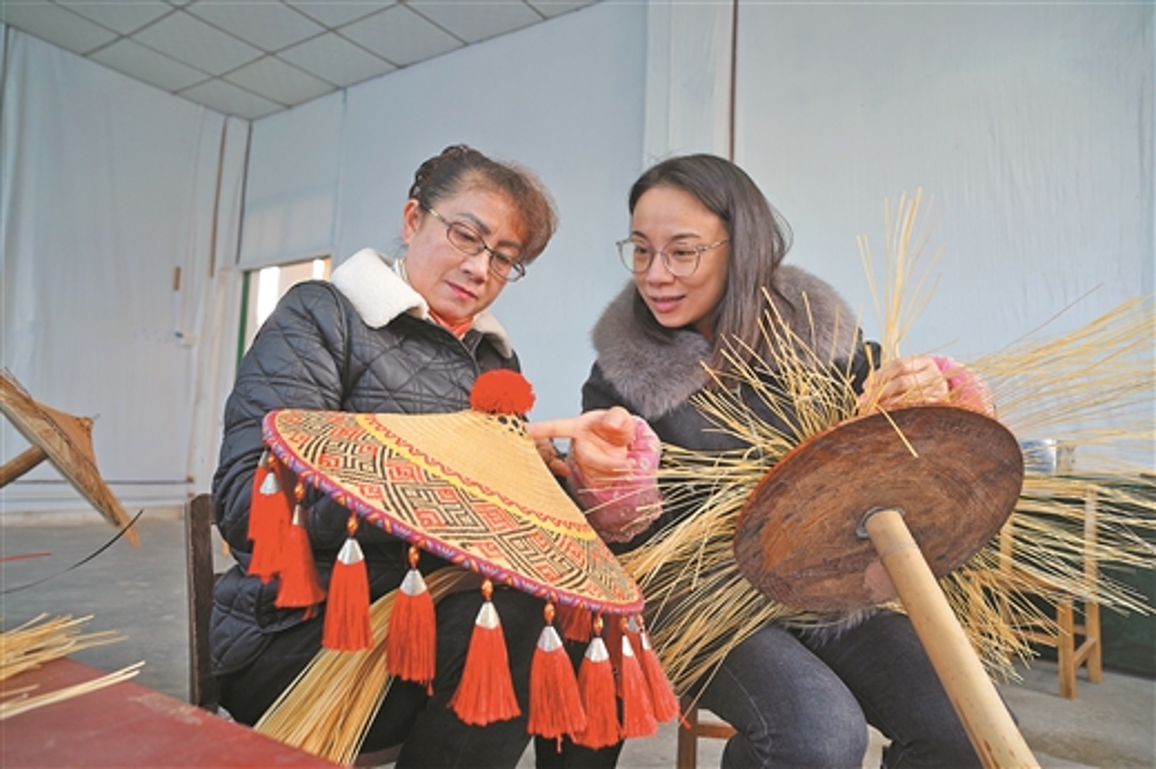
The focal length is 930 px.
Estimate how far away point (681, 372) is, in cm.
141.4
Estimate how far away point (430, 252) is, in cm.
141.6
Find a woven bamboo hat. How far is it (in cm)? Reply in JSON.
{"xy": [461, 492], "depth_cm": 88.3}
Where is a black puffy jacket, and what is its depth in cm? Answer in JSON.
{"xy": [334, 374], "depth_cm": 126.0}
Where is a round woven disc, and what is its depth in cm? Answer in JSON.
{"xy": [868, 478], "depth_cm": 95.2}
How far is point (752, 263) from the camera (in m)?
1.430
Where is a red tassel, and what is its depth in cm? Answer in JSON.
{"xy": [485, 672], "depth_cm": 85.0}
